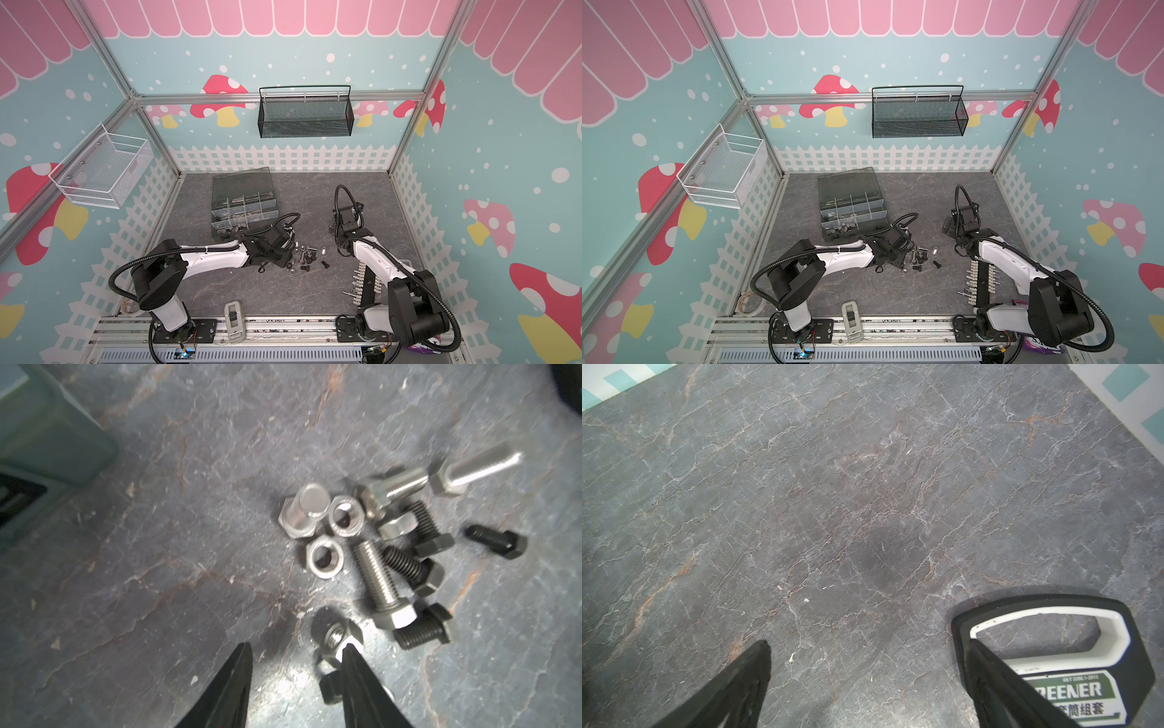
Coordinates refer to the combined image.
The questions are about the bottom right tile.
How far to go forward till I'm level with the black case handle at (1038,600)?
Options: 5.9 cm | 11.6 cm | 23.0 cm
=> 5.9 cm
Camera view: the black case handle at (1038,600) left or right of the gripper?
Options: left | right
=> right
